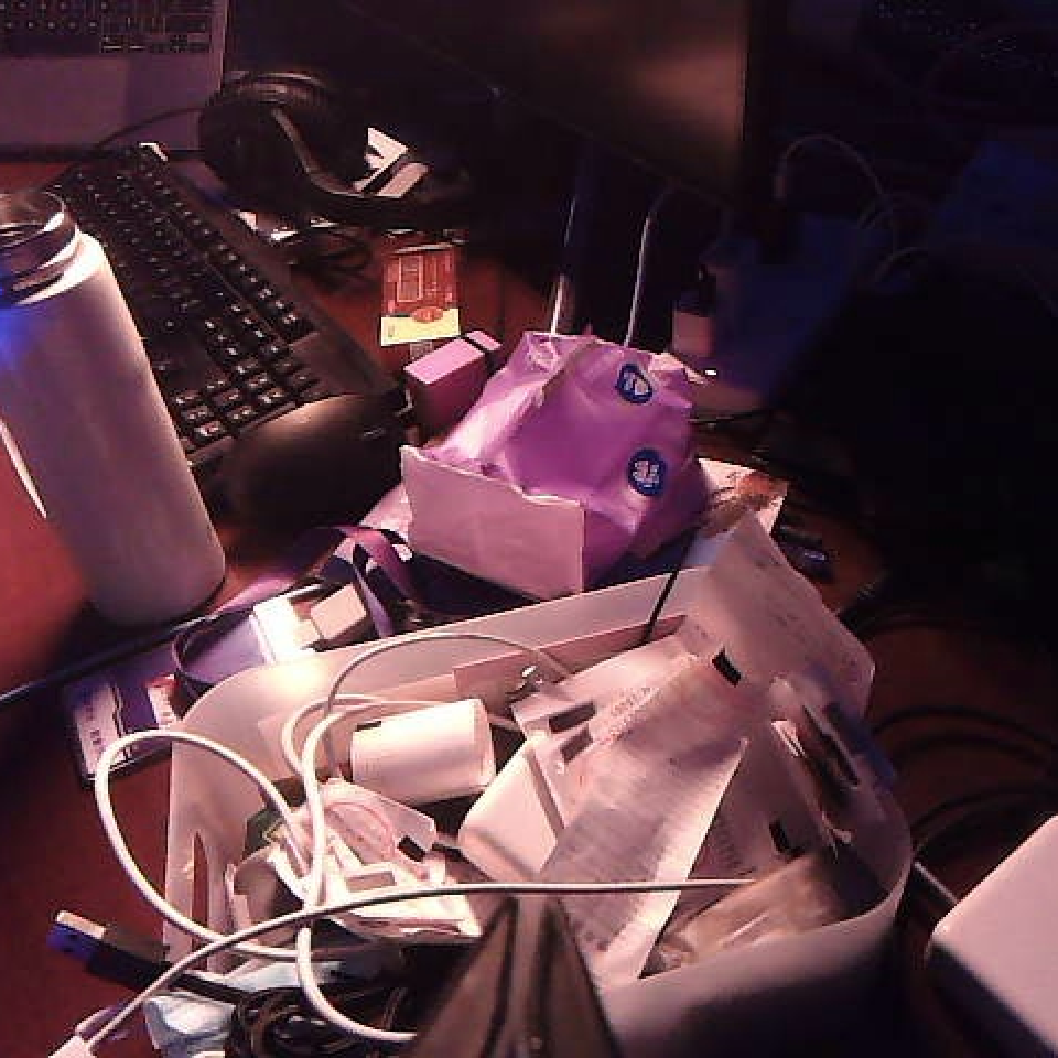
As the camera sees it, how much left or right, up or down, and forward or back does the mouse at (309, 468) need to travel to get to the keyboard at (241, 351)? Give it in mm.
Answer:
Left: 68 mm, then up: 75 mm, then forward: 86 mm
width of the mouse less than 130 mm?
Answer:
Yes
